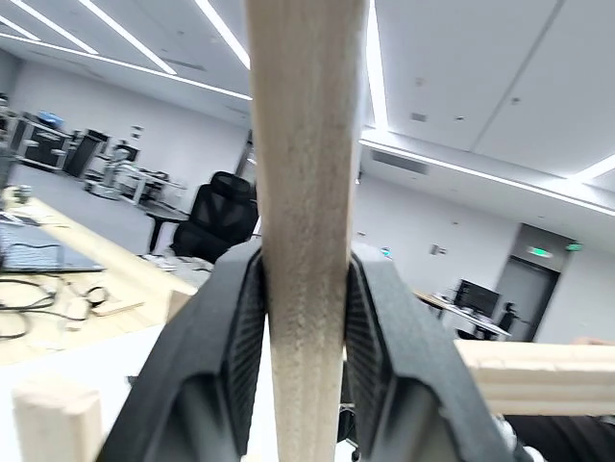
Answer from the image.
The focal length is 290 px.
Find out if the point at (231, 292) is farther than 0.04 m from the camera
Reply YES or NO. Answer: YES
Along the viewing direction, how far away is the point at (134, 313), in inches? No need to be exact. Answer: around 28 in
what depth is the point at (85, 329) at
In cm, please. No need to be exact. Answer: around 59 cm
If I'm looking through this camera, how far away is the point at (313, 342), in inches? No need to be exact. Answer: around 3 in
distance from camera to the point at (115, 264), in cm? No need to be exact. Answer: around 96 cm
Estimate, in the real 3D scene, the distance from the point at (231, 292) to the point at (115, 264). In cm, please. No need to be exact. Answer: around 108 cm
